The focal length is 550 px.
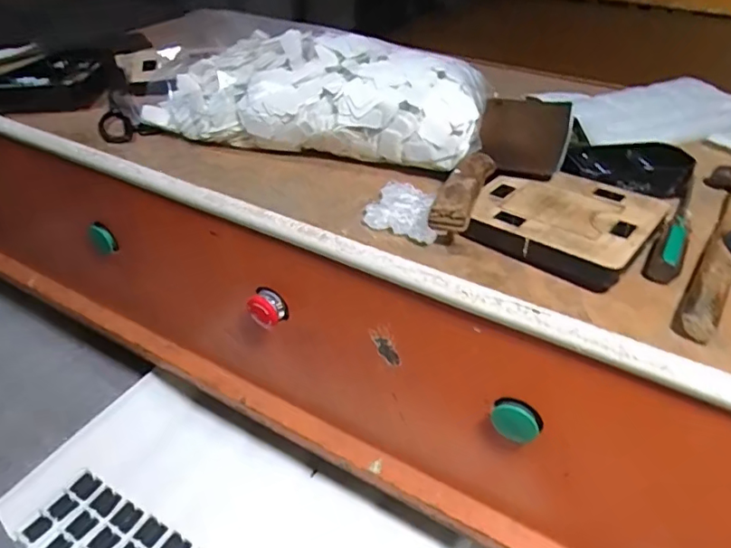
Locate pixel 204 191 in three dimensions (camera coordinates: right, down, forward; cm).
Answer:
(-15.5, -8.0, 52.4)

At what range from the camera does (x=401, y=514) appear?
25.78 inches

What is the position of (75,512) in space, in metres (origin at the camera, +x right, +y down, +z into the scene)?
(-0.350, 0.288, 0.659)

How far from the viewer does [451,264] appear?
45.4 centimetres

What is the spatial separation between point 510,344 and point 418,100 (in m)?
0.26

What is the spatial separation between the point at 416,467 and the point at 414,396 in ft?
0.34

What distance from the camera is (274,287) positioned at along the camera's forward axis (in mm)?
555

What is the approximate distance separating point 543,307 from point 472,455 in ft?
0.62

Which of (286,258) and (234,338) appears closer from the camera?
(286,258)

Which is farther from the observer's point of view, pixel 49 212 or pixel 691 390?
pixel 49 212

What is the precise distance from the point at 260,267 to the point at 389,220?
0.495 feet

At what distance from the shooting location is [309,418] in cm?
63.4

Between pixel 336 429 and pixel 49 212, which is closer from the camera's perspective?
pixel 336 429

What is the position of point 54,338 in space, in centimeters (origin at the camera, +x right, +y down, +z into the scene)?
(-51.2, 10.7, 89.8)

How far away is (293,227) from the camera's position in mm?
488

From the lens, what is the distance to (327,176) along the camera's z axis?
580mm

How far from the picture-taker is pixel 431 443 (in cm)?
54.0

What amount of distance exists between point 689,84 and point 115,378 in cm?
92.2

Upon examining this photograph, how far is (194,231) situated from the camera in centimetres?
58.5

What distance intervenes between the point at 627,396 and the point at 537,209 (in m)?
0.17

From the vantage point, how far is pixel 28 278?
0.82m

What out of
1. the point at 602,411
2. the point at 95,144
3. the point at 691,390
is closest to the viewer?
the point at 691,390

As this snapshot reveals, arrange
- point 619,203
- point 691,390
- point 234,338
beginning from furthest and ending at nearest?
1. point 234,338
2. point 619,203
3. point 691,390
